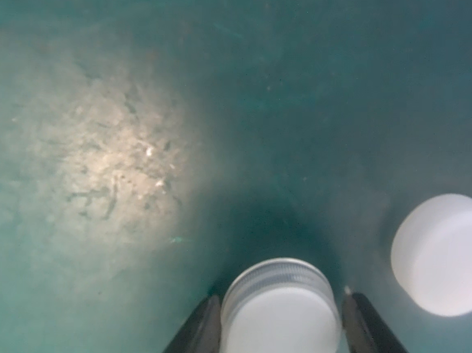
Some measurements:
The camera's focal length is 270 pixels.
How far are the fingers' ends from the cap located at (281, 344)? Measure in cm. Tell me briefly. The separation between the fingertips and the cap located at (281, 344) measures 1.2cm.
